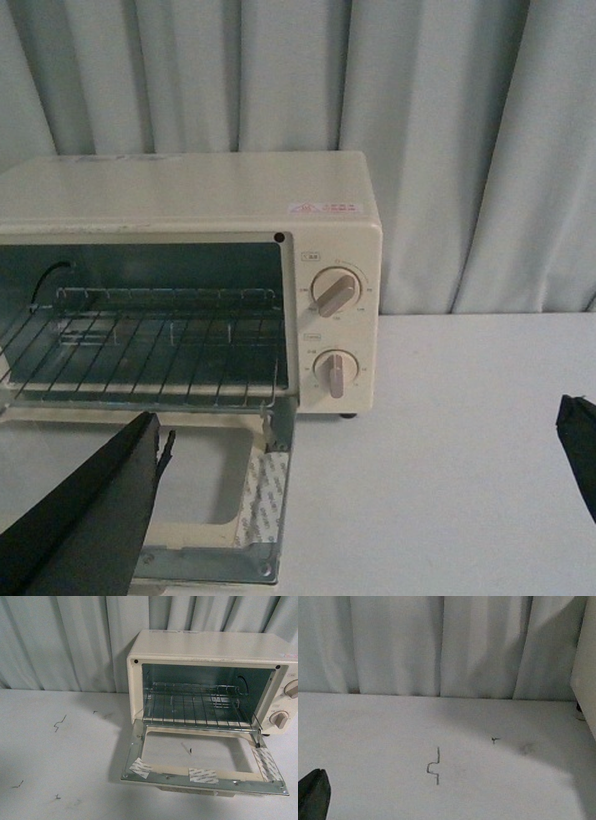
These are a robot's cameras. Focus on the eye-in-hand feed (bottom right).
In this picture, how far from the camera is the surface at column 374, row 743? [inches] Estimated at 20.6 inches.
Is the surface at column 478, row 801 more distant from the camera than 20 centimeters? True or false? true
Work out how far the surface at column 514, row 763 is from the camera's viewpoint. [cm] Its depth is about 49.9 centimeters.
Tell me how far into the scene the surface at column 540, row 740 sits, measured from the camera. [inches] Approximately 21.2 inches.
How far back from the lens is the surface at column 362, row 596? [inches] Somewhere near 20.2 inches.
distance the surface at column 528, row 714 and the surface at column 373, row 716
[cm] Looks like 24.0 centimeters.
